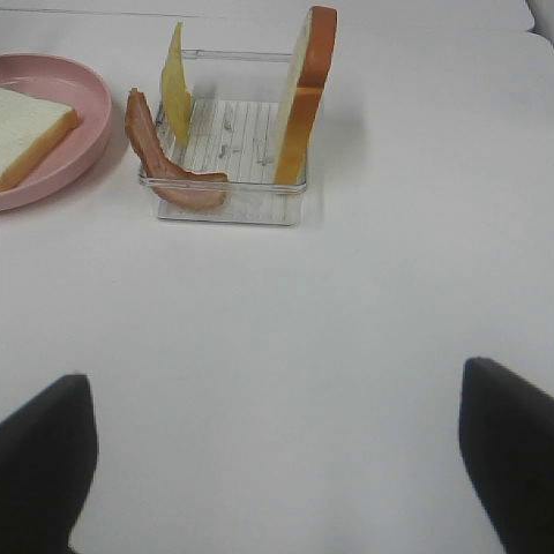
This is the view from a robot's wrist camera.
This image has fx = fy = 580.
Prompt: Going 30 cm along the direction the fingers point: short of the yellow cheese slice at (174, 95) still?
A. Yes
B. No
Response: A.

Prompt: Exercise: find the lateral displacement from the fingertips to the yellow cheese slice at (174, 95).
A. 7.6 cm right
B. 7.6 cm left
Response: B.

